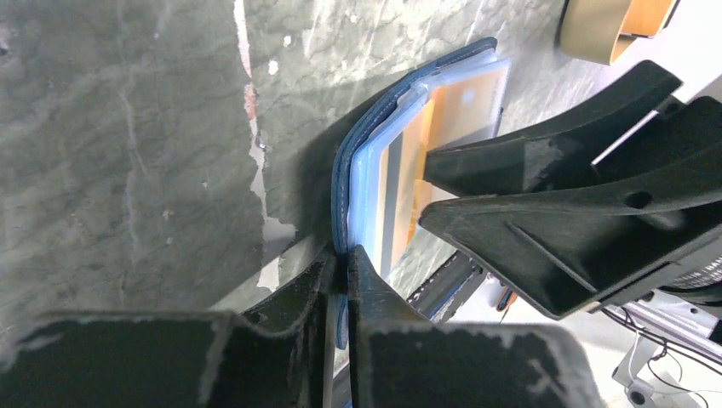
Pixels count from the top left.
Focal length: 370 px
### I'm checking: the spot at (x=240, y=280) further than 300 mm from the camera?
no

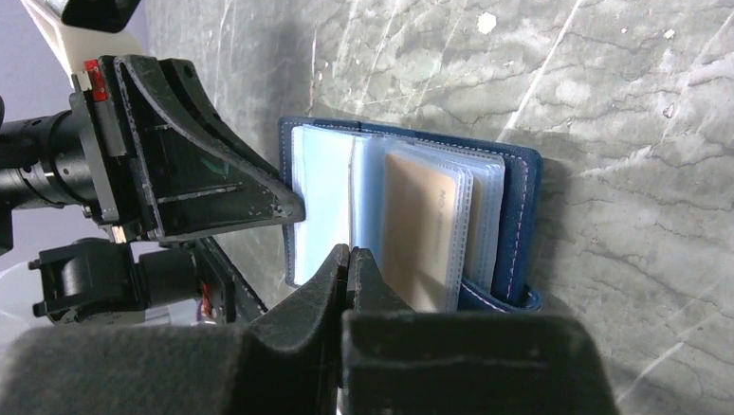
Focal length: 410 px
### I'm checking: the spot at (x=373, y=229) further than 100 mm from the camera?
yes

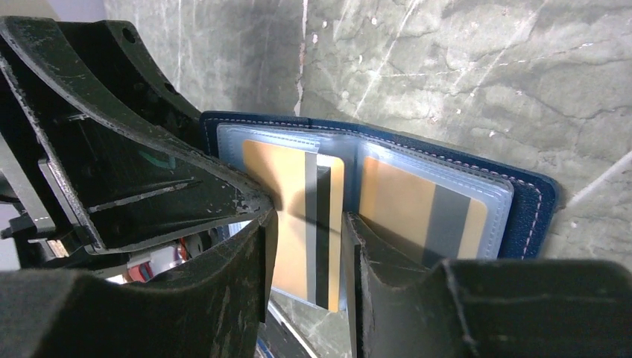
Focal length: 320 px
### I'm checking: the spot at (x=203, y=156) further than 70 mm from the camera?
yes

